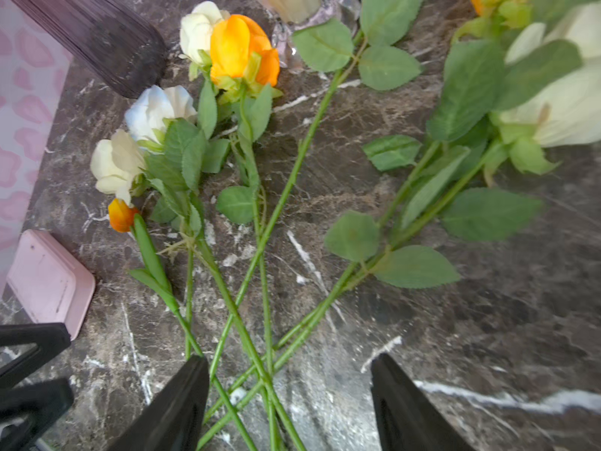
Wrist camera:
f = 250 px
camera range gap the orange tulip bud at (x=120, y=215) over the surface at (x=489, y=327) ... 0.126 m
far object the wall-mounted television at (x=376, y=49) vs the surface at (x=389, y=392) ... no wall-mounted television in this image
